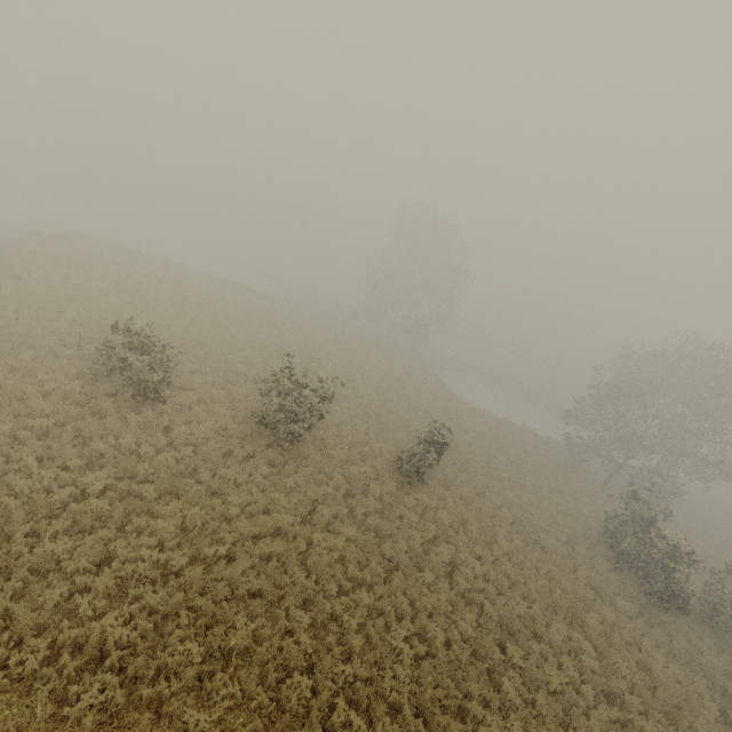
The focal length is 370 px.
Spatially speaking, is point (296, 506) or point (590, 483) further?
point (590, 483)

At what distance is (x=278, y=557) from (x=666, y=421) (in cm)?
3056

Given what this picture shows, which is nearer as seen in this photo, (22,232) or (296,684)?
(296,684)

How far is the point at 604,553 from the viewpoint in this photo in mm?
20000

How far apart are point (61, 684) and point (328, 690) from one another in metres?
5.10

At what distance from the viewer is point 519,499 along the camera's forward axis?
21.3 metres

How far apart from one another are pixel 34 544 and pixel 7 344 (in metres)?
8.97

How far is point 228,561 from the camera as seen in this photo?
33.0 ft

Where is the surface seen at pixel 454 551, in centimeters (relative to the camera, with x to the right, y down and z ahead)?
(351, 736, 1448)

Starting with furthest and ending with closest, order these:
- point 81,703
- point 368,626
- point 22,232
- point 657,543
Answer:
point 22,232 → point 657,543 → point 368,626 → point 81,703

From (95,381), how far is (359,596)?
12113 millimetres

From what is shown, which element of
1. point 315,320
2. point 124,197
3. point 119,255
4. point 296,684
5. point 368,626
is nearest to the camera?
point 296,684

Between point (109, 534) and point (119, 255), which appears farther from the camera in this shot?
point (119, 255)

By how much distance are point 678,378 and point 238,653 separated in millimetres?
31542

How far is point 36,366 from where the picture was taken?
13.4 meters

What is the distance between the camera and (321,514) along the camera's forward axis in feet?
42.3

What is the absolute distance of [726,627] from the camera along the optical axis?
17.7m

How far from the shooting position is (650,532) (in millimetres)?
18594

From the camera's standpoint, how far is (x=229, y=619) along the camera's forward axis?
842 cm

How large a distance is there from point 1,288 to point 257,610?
62.9 feet
